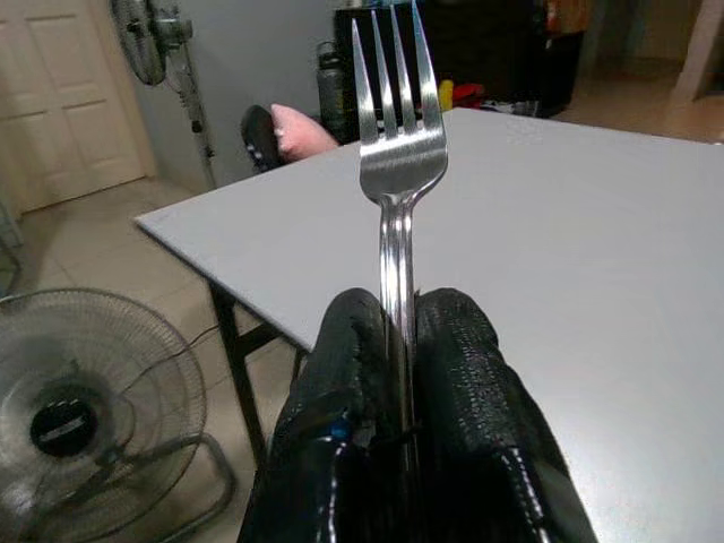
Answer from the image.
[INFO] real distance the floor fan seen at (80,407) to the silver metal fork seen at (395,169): 0.849 m
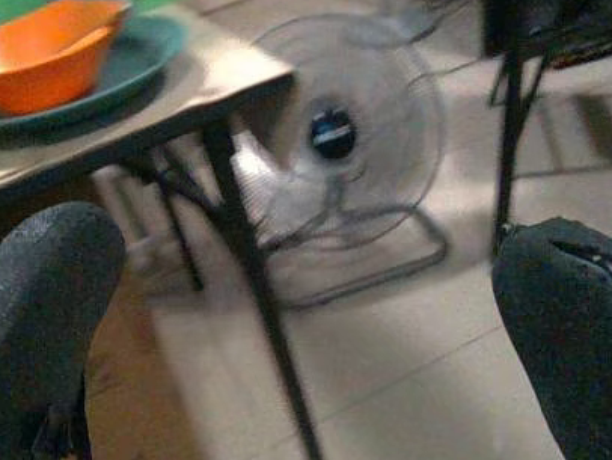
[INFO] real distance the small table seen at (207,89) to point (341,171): 0.701 m
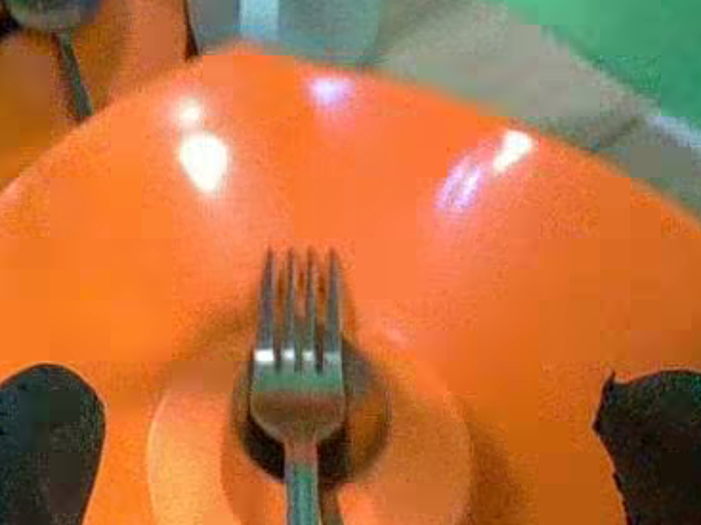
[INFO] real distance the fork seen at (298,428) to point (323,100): 0.090 m
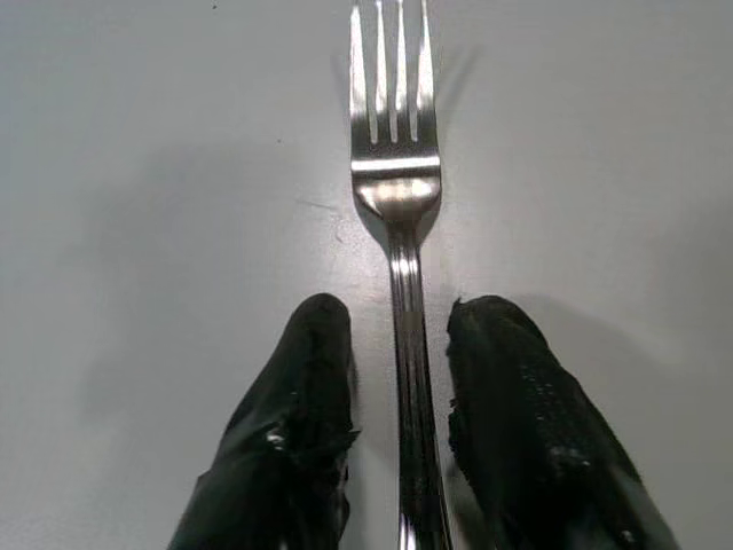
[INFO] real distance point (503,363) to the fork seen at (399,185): 0.051 m
